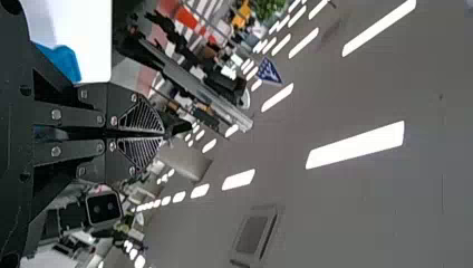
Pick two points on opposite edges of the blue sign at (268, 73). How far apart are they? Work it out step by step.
Actual span ≈ 45.0 cm
Endpoints: (260, 66), (281, 84)
Apparent span = √((281 - 260)² + (84 - 66)²) = 28 px
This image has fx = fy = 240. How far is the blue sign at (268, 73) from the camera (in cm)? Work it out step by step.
Distance from the camera = focal length · actual span / apparent span = 240 · 45.0 / 28 = 385.7 cm
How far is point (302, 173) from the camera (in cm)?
315.1
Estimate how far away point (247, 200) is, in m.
3.99
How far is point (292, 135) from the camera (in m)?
4.08
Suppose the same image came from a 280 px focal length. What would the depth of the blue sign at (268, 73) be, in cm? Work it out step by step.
Distance from the camera = focal length · actual span / apparent span = 280 · 45.0 / 28 = 450.0 cm
